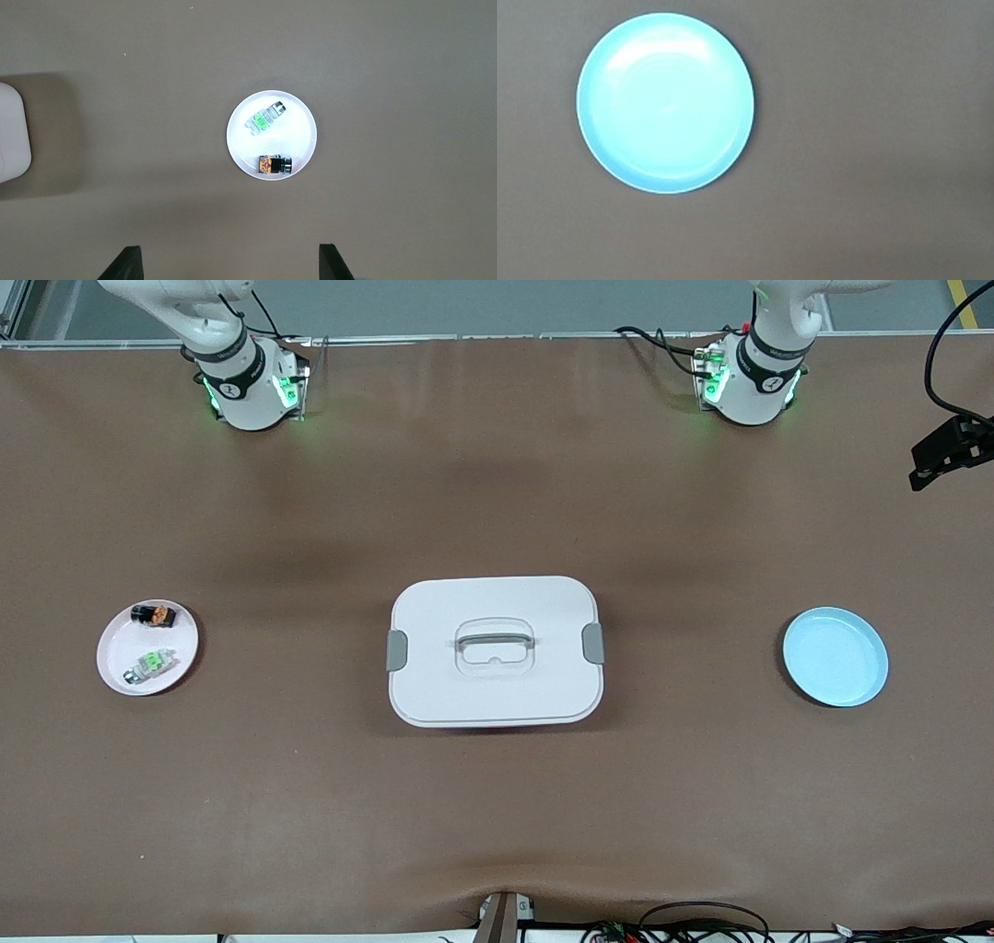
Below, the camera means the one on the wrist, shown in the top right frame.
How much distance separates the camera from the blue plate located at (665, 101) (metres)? 0.605 m
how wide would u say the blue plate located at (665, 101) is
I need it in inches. 7.4 in
